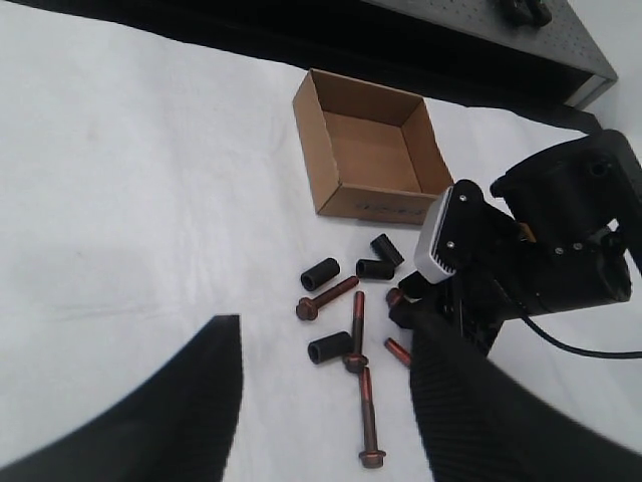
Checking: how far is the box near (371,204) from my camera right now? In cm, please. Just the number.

47

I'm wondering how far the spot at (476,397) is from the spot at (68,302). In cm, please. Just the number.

32

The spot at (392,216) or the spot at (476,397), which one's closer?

spot at (476,397)

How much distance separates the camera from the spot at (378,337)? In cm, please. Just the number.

44

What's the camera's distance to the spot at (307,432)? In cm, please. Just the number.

36

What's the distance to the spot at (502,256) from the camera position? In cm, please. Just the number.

36

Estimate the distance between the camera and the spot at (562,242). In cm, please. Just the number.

32

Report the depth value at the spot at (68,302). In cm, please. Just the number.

34

